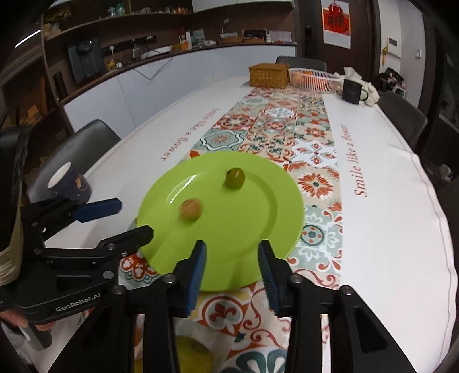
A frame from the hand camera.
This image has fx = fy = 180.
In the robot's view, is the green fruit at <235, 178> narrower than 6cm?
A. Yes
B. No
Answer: A.
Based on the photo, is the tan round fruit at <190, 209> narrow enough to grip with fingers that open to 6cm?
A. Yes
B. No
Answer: A.
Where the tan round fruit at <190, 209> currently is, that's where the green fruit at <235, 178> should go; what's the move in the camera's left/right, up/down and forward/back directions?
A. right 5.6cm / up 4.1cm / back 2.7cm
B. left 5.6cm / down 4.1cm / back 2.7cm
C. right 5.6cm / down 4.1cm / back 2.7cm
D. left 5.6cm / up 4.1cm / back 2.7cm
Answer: B.
